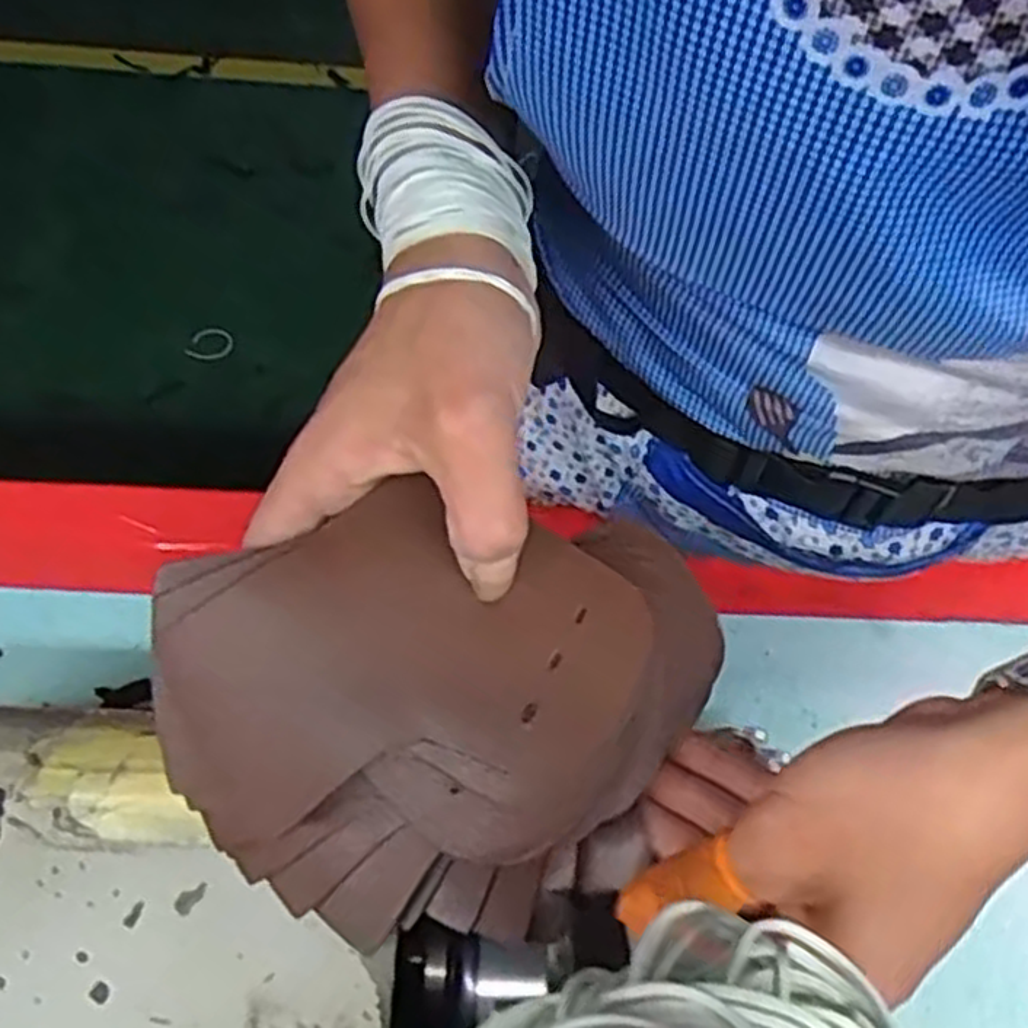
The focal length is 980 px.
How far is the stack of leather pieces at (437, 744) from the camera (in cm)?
29.4
